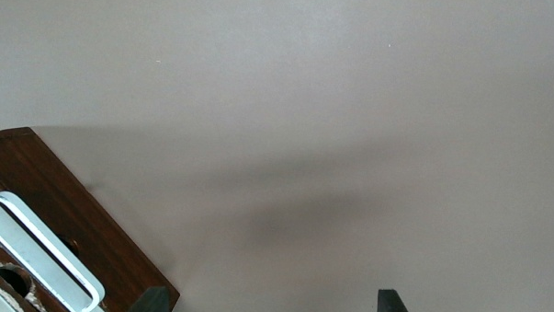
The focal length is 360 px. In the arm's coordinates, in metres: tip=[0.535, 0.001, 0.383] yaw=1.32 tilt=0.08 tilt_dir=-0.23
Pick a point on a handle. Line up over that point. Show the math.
Handle: at (50, 259)
Where the gripper would land: (286, 134)
Offset right in the image ≈ -0.266 m
Offset up in the image ≈ -0.113 m
Image right, in the arm's axes = (cos(yaw), sin(yaw)) = (cos(1.32), sin(1.32)) = (0.248, 0.969)
Image up, in the arm's axes = (-sin(yaw), cos(yaw)) = (-0.969, 0.248)
Move = offset right × image right + offset up × image up = -0.266 × (0.248, 0.969) + (-0.113) × (-0.969, 0.248) = (0.044, -0.286) m
New position = tip + move = (0.535, 0.001) + (0.044, -0.286) = (0.579, -0.285) m
Distance to move = √(0.044² + (-0.286)²) = 0.289 m
Already lined up (within 0.02 m)? 0.289 ≥ 0.02, so no
